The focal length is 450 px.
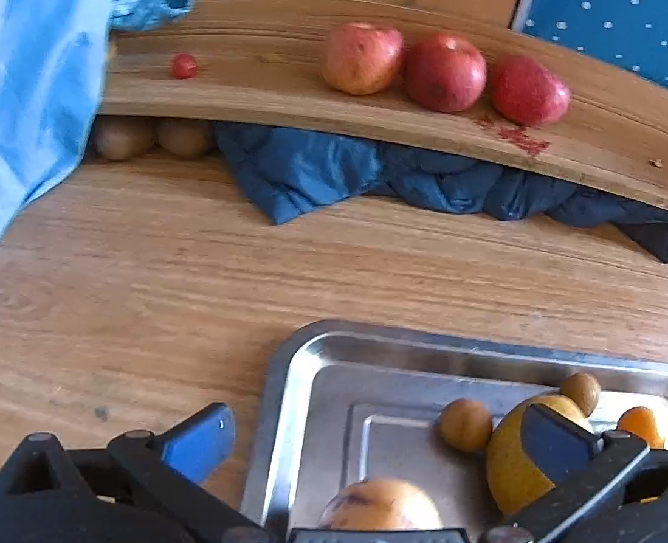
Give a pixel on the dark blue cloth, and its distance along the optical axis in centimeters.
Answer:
(374, 168), 33.9 centimeters

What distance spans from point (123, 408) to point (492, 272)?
26.1cm

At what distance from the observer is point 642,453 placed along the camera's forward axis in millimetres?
73

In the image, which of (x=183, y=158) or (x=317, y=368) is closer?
(x=317, y=368)

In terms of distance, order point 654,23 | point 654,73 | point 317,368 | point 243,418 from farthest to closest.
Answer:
point 654,73, point 654,23, point 317,368, point 243,418

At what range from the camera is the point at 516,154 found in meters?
0.314

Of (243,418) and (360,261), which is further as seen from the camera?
(360,261)

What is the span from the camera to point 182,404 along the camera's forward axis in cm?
22.3

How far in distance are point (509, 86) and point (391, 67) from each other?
96 millimetres

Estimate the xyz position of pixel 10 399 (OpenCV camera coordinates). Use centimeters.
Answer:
(-19.1, 7.0, 20.6)

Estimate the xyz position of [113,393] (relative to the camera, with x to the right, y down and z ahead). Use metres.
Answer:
(-0.123, 0.065, 0.221)

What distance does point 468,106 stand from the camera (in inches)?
13.03

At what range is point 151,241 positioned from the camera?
0.303 metres

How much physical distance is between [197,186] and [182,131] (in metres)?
0.051

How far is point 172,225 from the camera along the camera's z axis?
0.317 meters

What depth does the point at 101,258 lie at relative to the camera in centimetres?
28.8

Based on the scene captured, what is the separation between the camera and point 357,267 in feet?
1.004

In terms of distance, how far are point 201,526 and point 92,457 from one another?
0.131 ft
